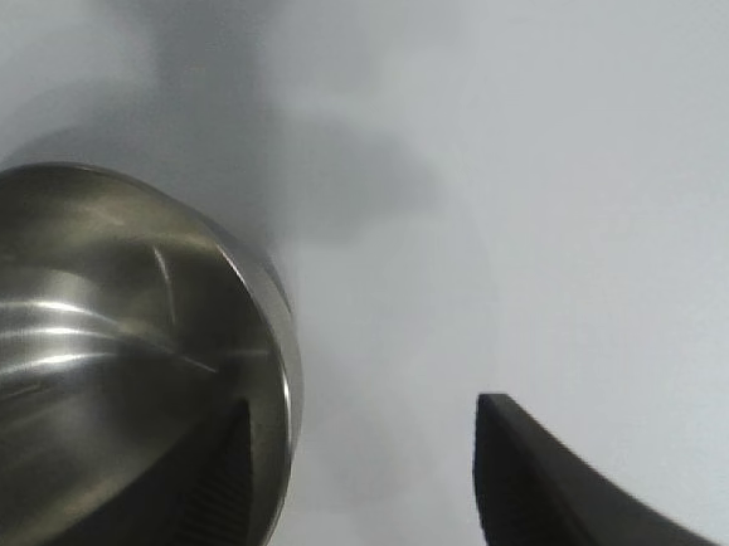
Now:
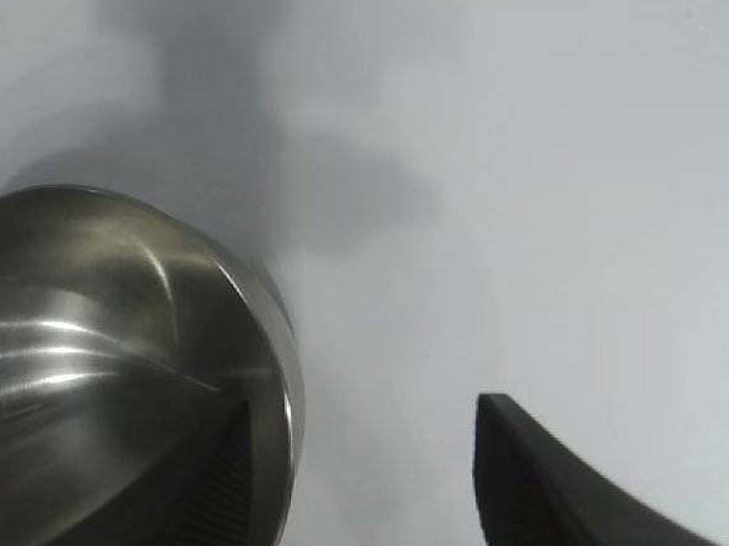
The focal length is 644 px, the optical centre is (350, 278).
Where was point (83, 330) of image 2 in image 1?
[80, 311]
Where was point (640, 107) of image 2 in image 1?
[644, 90]
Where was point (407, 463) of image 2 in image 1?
[404, 446]
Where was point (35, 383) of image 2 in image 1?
[33, 363]
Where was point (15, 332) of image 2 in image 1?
[12, 313]
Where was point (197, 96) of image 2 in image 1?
[195, 74]
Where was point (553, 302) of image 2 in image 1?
[553, 287]
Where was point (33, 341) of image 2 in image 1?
[29, 321]
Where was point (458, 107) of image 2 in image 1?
[461, 88]
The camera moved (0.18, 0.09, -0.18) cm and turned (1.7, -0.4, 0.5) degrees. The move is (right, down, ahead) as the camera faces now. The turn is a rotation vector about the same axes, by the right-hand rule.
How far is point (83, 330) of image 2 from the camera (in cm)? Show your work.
In image 1: (80, 311)
Lens distortion: small
With the camera's turn undone = (80, 311) rotated by (-1.7, 0.4, -0.5) degrees = (85, 332)
Disparity in x = 85 - 83 = 2 px, too small to triangulate
Estimated depth ≈ 34.0 cm
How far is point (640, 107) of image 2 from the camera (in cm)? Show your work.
In image 1: (644, 90)
Lens distortion: small
With the camera's turn undone = (644, 90) rotated by (-1.7, 0.4, -0.5) degrees = (645, 107)
Disparity in x = 645 - 640 = 5 px, too small to triangulate
Estimated depth ≈ 29.9 cm
